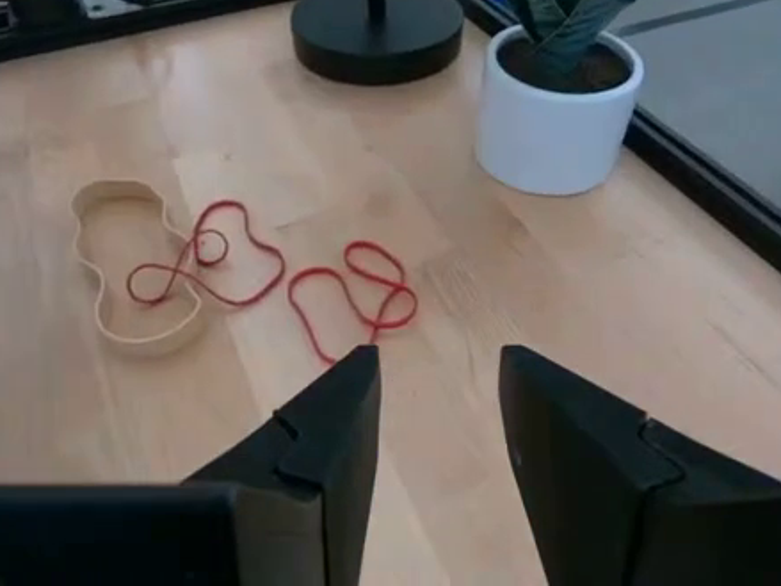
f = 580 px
Where do I need to move, side to side and up and down, to be pointing at the potted plant? Give it in millimetres.
=> right by 100; up by 42
What is the forward (approach-axis) distance from the jaw tips to the potted plant? Give it in millimetres.
=> 276
